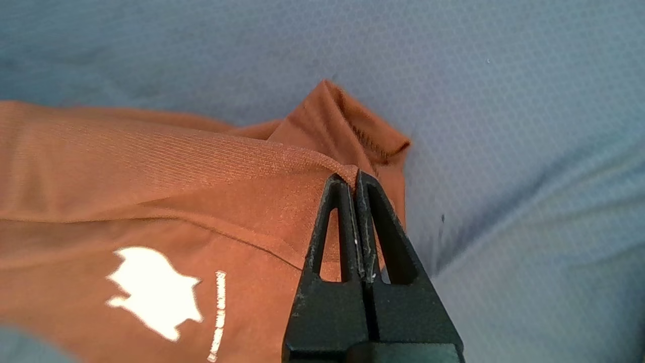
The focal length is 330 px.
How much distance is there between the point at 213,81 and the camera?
25.3cm

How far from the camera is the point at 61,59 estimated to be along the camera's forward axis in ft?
0.861

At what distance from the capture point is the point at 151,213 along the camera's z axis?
0.196 m

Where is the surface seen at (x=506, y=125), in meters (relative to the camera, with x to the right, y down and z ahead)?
(0.133, -0.042, 0.232)

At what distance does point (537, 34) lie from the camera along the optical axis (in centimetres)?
22.6

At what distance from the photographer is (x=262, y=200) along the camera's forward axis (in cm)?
18.0

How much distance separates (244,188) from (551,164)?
0.216 meters

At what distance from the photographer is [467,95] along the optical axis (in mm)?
234

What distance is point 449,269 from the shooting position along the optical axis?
0.791 ft

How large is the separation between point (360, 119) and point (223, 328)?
172 mm

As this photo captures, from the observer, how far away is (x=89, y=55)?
0.260 m

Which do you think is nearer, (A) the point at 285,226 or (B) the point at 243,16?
(A) the point at 285,226

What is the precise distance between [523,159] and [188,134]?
227mm

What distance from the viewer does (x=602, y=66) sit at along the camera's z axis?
22.3 cm

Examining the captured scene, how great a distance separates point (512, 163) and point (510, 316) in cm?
11.6

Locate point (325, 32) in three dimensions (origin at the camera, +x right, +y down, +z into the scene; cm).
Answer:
(0.1, -11.4, 24.2)

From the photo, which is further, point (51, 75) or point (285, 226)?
point (51, 75)

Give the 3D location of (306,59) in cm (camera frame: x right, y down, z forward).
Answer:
(-1.3, -9.4, 24.5)

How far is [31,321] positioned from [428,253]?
296mm

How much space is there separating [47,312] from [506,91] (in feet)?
1.207
